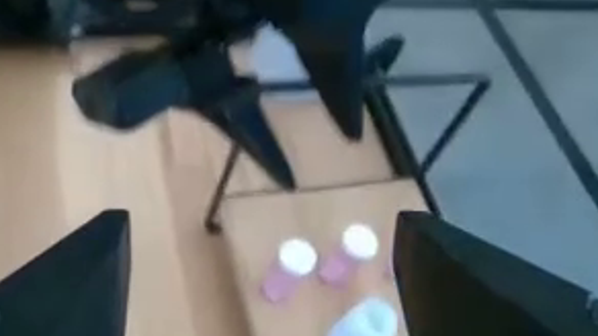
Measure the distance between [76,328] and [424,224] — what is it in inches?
2.12

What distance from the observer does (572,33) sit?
2.623 metres

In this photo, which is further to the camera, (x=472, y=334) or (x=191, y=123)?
(x=191, y=123)

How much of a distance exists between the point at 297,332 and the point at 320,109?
0.922 feet

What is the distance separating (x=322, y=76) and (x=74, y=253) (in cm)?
27.1

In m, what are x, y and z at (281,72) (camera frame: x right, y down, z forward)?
(-0.020, -0.099, 0.686)

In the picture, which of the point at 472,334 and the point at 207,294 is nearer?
the point at 472,334

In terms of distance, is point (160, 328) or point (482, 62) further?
point (482, 62)

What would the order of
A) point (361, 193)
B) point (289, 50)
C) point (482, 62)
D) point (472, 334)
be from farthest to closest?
point (482, 62) → point (289, 50) → point (361, 193) → point (472, 334)

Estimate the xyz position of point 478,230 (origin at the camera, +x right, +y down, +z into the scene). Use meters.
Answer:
(0.477, 0.167, 1.918)

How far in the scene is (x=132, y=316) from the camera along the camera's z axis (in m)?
0.534

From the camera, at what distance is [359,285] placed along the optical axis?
571 mm

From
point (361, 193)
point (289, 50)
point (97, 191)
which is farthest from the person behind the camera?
point (289, 50)

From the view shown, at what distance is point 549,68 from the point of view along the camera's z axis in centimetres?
245.1

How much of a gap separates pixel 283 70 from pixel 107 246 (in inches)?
23.90

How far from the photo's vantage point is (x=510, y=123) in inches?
87.33

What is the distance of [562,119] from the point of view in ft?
7.599

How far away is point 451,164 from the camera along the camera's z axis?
6.654 feet

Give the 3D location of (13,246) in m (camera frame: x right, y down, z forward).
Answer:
(-0.239, 0.066, 0.530)

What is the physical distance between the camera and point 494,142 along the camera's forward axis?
214.2cm

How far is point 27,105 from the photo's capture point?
0.609 m

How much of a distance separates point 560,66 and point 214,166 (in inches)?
83.21

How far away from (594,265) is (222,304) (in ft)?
5.495
